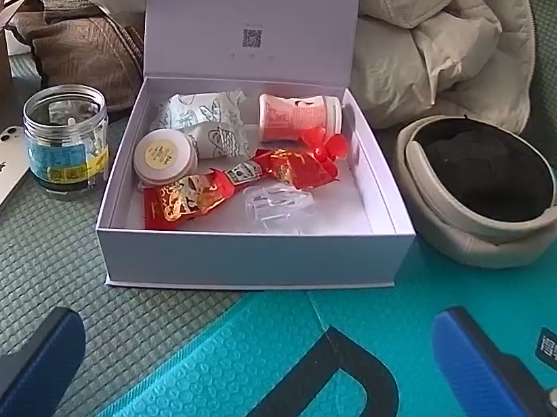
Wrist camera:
Prompt: which direction does the round tin at (x=164, y=155) need to be dragged to reach the beige cap at (x=482, y=192), right or left?
Response: right

Prompt: In the frame, is the beige cap at (x=482, y=192) to the right or to the left of the open white gift box at (x=255, y=256)?
Response: right

Prompt: Seen from the camera, does the pink cup have to move closer or farther to get over to the open white gift box at (x=255, y=256)?
Response: closer

Prompt: Considering only width, is the pink cup too wide to pass between fingers opened to 20 mm?
Response: yes

Prompt: Is the pink cup to the right of the round tin at (x=164, y=155) or to the left of it, in the image?
Response: right

Prompt: In the photo, compared with the beige cap at (x=482, y=192), is the pink cup down or up?
Response: up

Prompt: The open white gift box at (x=255, y=256) stays where it is. Does the round tin at (x=164, y=155) need to move up or down in the image to get there?
Response: down

